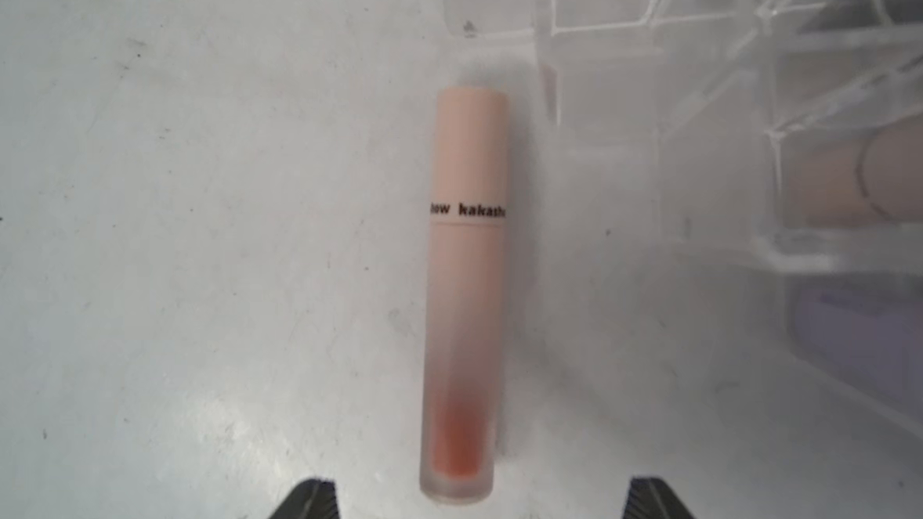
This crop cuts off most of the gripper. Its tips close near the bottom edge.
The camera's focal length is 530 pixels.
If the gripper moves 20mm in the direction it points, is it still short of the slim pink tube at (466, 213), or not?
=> Yes
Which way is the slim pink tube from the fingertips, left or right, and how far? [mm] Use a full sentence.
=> Measured left/right from the fingertips, the slim pink tube sits 4mm left.
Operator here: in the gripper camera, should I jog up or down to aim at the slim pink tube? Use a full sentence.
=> To point right at the slim pink tube, the image-frame shift for the gripper is up.
